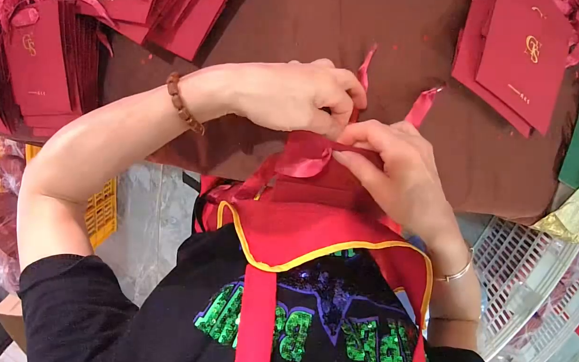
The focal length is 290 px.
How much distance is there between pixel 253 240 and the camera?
248 mm

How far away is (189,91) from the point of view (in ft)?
0.601

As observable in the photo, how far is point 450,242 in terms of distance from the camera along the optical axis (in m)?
0.231

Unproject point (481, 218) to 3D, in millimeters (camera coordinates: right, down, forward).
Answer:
(708, 132, 893)

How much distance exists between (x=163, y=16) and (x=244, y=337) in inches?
11.31

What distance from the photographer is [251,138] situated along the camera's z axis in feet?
1.010

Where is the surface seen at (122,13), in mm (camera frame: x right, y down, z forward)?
(-156, -162, 210)

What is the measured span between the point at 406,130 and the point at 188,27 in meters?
0.235

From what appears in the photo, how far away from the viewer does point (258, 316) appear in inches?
7.50

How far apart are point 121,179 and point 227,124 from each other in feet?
2.700

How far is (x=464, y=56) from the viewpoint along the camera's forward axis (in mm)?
247

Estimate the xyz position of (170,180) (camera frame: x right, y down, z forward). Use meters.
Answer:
(-0.394, -0.003, 0.913)

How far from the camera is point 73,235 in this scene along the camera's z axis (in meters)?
0.171

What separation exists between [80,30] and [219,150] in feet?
0.736

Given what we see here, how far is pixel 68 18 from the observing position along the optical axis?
204mm

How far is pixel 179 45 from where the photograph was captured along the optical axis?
25.7 cm
